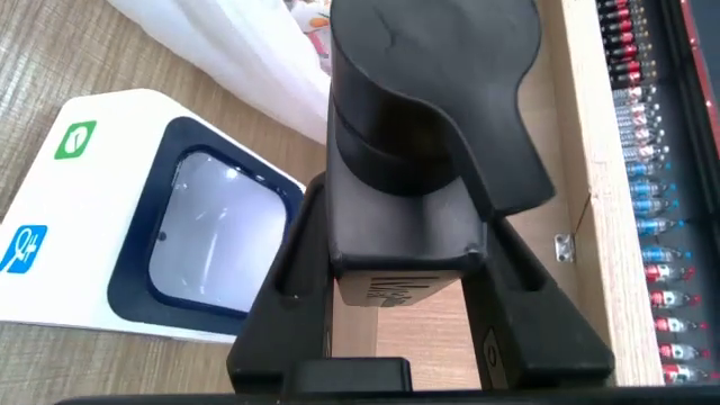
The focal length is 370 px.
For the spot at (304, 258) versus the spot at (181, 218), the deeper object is the spot at (181, 218).
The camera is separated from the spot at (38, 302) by twelve centimetres.
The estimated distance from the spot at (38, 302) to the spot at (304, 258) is ten centimetres.
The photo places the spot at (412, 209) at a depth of eight centimetres.
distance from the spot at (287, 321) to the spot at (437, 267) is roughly three centimetres
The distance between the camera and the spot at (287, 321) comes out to seven centimetres.
